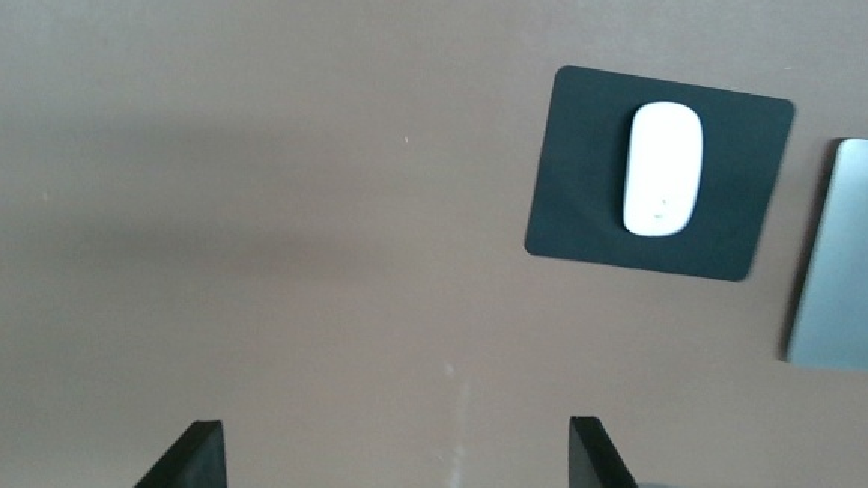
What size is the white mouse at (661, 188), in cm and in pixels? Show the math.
Actual span ~ 11.1 cm
Edges: (657, 236), (671, 102)
Span in pixels = sqrt((671 - 657)**2 + (236 - 102)**2) = 135 px
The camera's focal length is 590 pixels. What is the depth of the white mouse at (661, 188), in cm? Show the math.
Distance = focal length * actual span / span in pixels = 590 * 11.1 / 135 = 48.5 cm
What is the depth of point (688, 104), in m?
0.48
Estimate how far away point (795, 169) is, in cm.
50.1
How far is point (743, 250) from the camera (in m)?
0.52
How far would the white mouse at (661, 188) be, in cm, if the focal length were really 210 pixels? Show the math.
Distance = focal length * actual span / span in pixels = 210 * 11.1 / 135 = 17.3 cm
